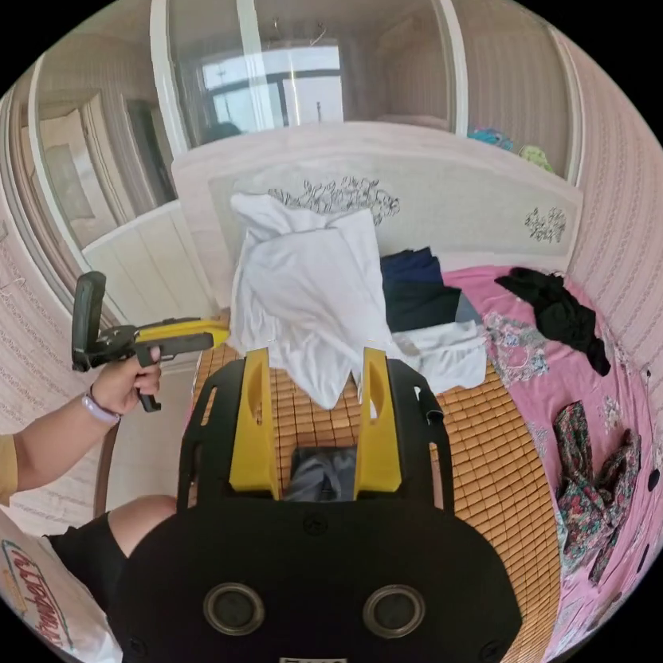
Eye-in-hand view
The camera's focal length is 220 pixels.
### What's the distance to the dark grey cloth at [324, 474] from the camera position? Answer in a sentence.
It's roughly 0.380 meters from the lens.

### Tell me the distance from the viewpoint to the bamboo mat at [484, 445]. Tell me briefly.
Close to 0.411 meters.

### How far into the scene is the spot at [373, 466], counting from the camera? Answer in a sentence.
The spot at [373, 466] sits about 0.061 meters away.

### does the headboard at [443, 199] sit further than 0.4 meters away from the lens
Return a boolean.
true

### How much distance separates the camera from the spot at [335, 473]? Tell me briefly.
0.381 meters from the camera.

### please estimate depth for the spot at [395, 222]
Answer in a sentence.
I'd estimate 0.753 meters.

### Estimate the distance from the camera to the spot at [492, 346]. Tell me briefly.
Maybe 0.622 meters.

